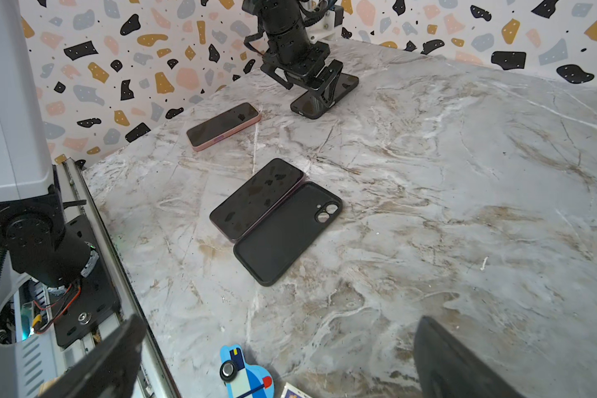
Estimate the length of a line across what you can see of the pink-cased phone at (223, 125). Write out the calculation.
True size ≈ 14.6 cm
Endpoints: (190, 142), (256, 109)
Size in the image = √((256 - 190)² + (142 - 109)²) = 74 px
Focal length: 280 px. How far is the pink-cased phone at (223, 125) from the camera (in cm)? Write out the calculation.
Depth = focal length × true size / size in the image = 280 × 14.6 / 74 = 55.2 cm
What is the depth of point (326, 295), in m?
0.306
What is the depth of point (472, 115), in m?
0.461
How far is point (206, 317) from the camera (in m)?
0.315
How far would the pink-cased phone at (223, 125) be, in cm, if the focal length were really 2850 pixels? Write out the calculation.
Depth = focal length × true size / size in the image = 2850 × 14.6 / 74 = 562.3 cm
